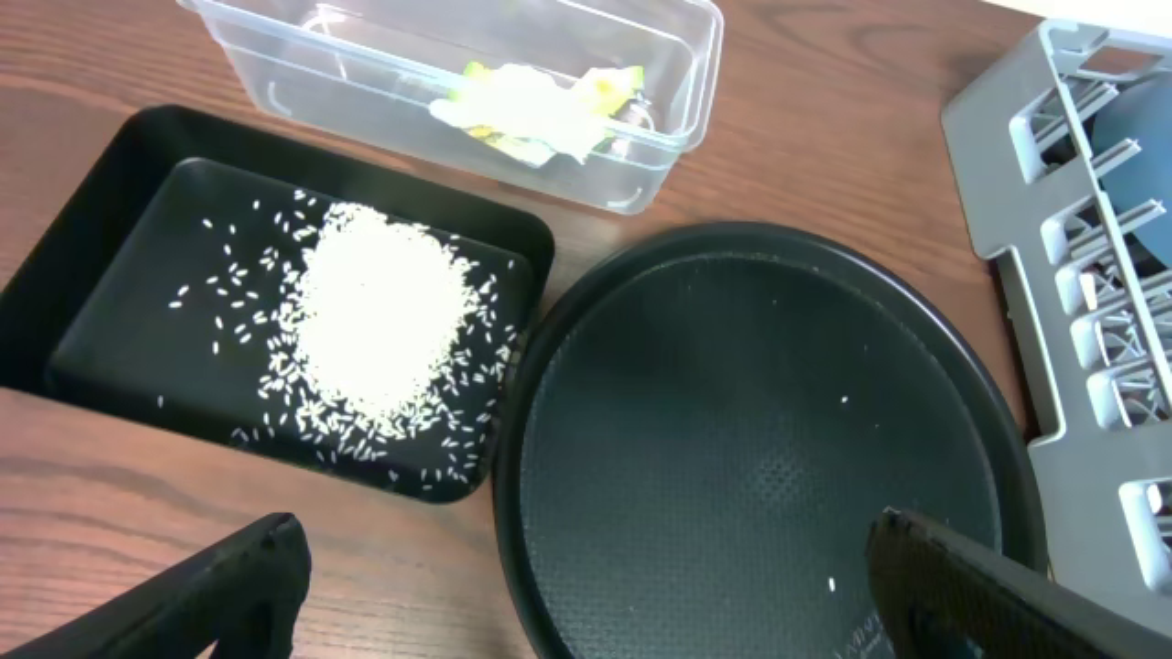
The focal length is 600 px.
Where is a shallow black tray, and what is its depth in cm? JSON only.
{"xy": [129, 319], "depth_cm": 35.4}
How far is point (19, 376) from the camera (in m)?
0.324
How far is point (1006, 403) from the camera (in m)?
0.424
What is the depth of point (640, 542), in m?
0.362
